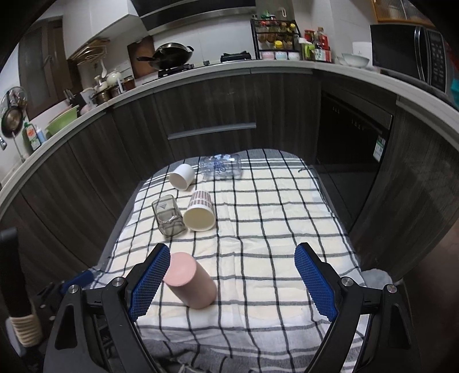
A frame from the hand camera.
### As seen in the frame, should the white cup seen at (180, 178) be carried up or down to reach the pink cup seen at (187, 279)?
Down.

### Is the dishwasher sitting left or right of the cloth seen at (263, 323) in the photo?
Right.

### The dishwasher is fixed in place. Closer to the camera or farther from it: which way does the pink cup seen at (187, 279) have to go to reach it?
Farther.

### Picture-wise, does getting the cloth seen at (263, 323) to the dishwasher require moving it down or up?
Up.

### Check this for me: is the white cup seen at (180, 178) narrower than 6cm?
Nope.

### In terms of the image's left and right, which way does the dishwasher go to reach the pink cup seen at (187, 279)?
Left.

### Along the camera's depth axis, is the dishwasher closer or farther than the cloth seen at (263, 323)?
Farther.

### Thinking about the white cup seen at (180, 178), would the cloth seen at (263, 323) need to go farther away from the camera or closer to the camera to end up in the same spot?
Farther.

